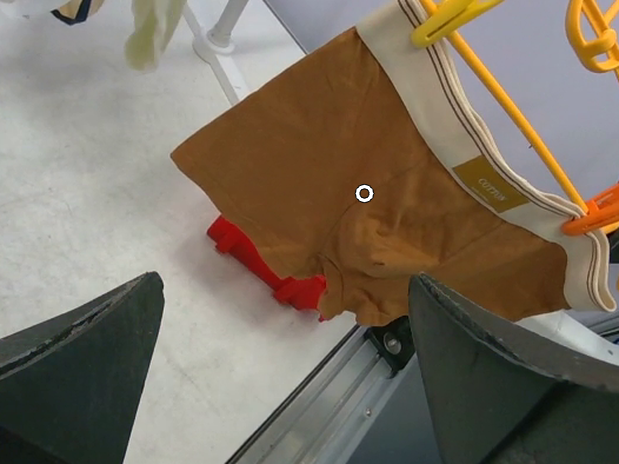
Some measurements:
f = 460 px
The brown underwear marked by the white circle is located 200 millimetres from the end effector's fingertips.
